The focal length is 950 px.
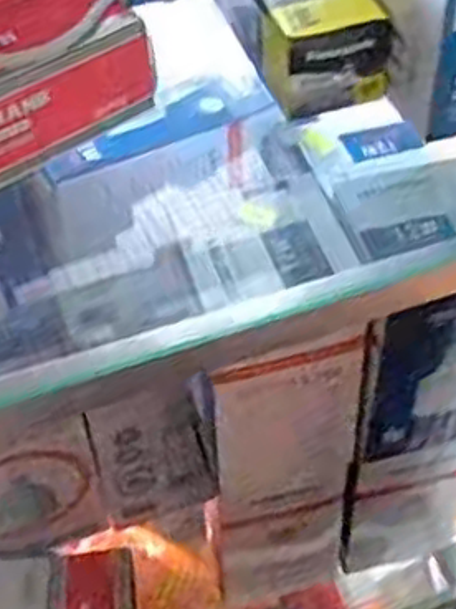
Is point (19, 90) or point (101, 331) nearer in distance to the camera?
point (19, 90)

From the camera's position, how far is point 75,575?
2.168ft

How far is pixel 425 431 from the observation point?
570 mm

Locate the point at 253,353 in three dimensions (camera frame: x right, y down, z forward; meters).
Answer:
(0.017, 0.032, 0.643)

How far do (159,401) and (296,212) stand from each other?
0.221 meters

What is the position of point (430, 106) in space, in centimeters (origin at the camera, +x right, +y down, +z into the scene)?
(9.2, -9.0, 42.8)

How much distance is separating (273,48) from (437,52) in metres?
0.077

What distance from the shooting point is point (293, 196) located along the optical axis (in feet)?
1.647

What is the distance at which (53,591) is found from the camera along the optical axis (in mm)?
658

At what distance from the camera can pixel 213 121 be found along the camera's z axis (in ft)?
1.885

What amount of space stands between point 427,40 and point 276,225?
0.123 meters

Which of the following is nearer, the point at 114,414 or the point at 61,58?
the point at 61,58

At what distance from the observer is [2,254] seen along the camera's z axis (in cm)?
56.5

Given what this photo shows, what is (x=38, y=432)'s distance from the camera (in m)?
0.650

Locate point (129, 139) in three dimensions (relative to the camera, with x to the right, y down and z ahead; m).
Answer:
(-0.058, -0.097, 0.560)

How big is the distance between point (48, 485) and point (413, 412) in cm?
26.2

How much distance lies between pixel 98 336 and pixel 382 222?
20.4 centimetres

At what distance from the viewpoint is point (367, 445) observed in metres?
0.566

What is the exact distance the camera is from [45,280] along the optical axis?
22.85 inches

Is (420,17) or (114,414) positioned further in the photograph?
(114,414)

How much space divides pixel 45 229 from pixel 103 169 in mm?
49
